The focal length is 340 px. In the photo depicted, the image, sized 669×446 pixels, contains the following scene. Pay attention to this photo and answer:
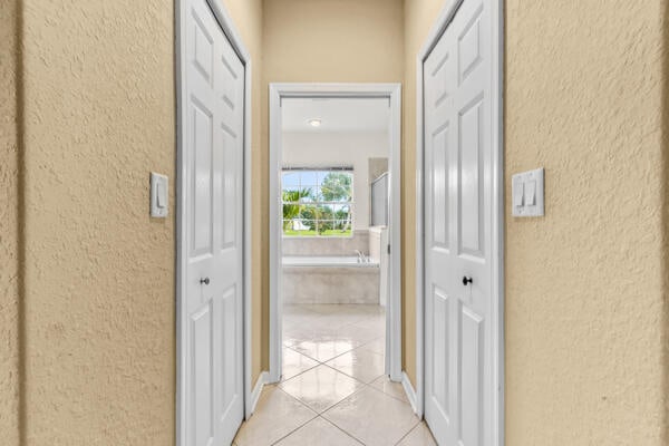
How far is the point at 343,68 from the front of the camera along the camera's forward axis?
211 centimetres

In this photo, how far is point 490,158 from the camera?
3.43ft

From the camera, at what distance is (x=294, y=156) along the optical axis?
506 centimetres

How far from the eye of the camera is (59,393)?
600 millimetres

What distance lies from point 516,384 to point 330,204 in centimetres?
430

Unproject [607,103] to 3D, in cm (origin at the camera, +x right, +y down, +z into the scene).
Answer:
(50, -22, 62)

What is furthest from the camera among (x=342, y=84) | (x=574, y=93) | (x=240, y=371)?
(x=342, y=84)

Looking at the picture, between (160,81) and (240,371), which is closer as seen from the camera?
(160,81)

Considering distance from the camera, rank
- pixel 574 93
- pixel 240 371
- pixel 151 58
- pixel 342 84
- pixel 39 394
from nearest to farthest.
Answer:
1. pixel 39 394
2. pixel 574 93
3. pixel 151 58
4. pixel 240 371
5. pixel 342 84

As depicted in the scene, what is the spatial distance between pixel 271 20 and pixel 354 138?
3.04 meters

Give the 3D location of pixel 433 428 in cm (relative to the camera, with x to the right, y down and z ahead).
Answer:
(47, 97, 160)

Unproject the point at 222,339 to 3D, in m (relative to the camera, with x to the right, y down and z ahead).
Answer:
(-0.48, 0.50, 1.44)

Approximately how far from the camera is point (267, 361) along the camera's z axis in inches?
82.5

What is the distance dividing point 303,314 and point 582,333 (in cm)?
313

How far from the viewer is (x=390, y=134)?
6.97ft

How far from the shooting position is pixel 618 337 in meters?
0.60

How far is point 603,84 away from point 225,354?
5.04ft

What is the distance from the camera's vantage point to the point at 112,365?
74 cm

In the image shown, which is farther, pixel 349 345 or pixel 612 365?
pixel 349 345

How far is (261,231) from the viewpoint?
2.07 meters

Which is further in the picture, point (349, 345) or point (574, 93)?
point (349, 345)

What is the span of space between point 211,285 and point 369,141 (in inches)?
164

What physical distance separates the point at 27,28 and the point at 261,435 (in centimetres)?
171
